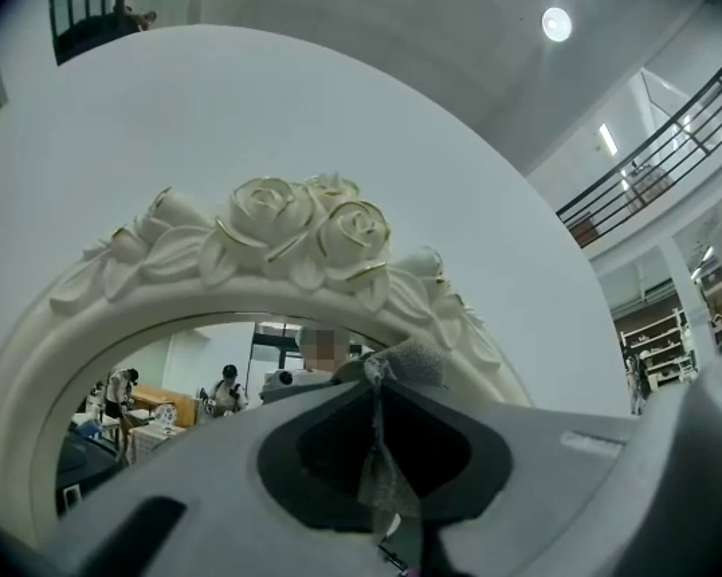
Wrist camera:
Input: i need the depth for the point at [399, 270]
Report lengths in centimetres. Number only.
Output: 12.3
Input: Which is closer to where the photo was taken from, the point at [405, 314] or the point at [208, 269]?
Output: point at [208, 269]
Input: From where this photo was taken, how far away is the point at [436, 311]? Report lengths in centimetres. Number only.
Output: 12.7
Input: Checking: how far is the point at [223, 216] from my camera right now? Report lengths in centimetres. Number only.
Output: 9.5
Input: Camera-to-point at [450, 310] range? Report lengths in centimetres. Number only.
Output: 13.0
